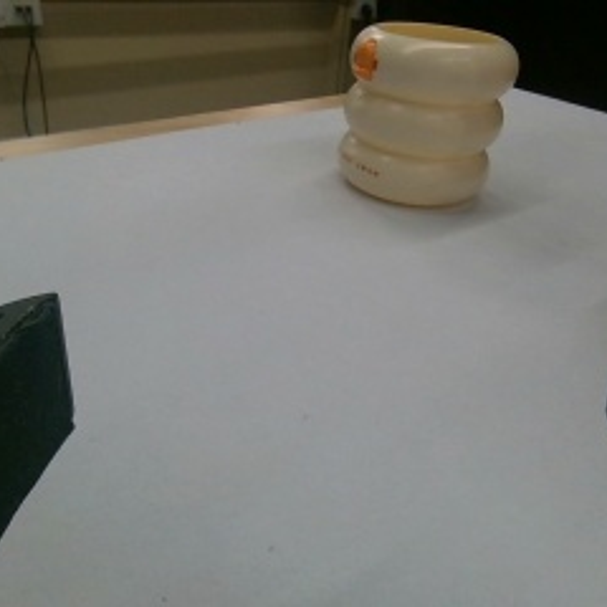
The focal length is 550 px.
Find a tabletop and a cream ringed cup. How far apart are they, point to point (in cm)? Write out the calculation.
Tabletop: at (251, 380), depth ~ 21.5 cm
Cream ringed cup: at (428, 115), depth ~ 32.5 cm
Gap across the image ~ 17.3 cm
Depth gap = 32.5 - 21.5 = 11.0 cm
Distance = sqrt(gap across the image**2 + depth gap**2) = sqrt(17.3**2 + 11.0**2) = 20.5 cm
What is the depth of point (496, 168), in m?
0.440
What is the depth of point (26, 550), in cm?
15.2
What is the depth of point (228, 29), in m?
1.595
